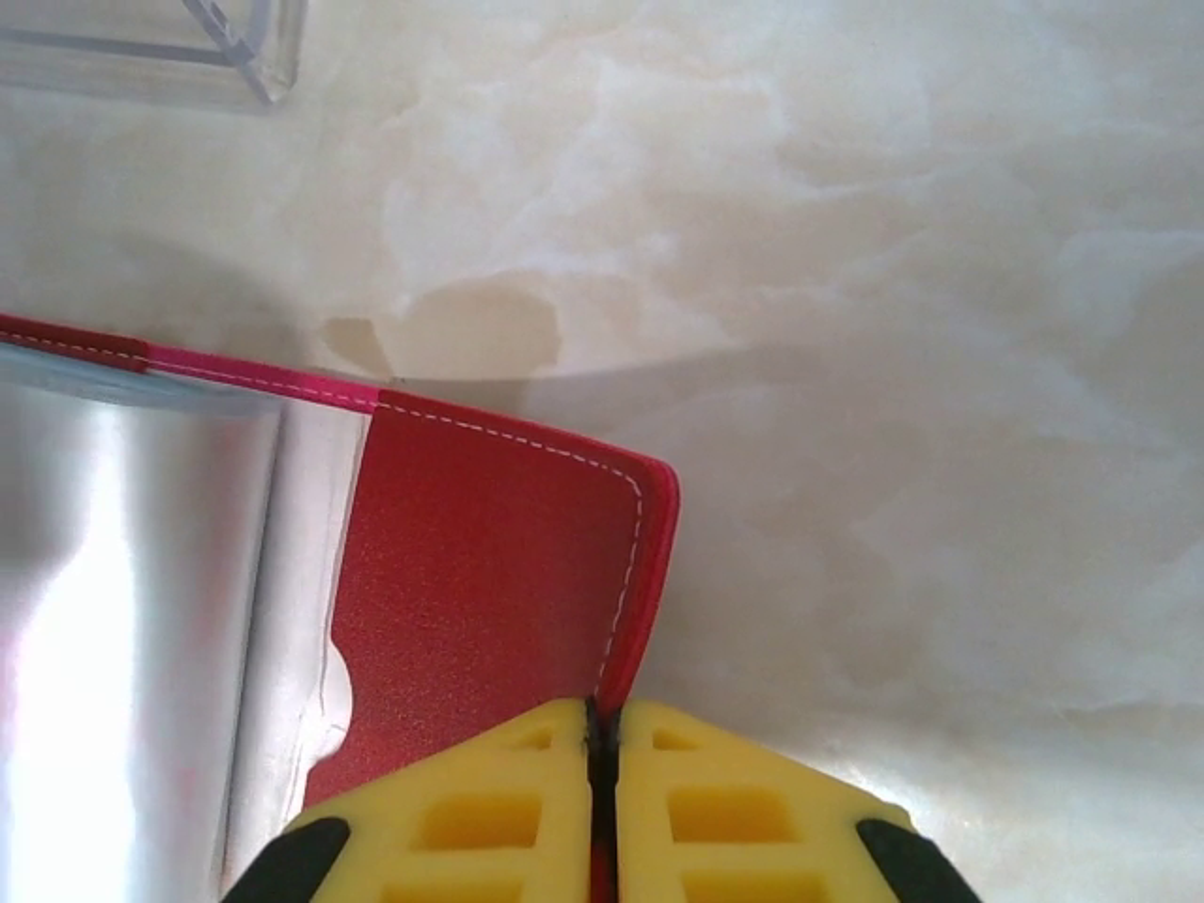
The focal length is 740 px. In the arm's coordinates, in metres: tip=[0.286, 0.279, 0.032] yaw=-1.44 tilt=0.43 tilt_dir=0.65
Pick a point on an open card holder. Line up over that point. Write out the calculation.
Open card holder: at (491, 586)
Where the gripper would land: (628, 695)
Error right in the image ≈ -0.022 m
Error up in the image ≈ 0.014 m
Image right, in the arm's axes = (cos(yaw), sin(yaw)) = (cos(-1.44), sin(-1.44)) = (0.130, -0.991)
Image up, in the arm's axes = (-sin(yaw), cos(yaw)) = (0.991, 0.130)
Move = error right × image right + error up × image up = -0.022 × (0.130, -0.991) + 0.014 × (0.991, 0.130) = (0.011, 0.024) m
New position = tip + move = (0.286, 0.279) + (0.011, 0.024) = (0.297, 0.303) m
Length of the move = √(0.011² + 0.024²) = 0.026 m
Lined up to begin with (within 0.02 m)? 0.026 ≥ 0.02, so no
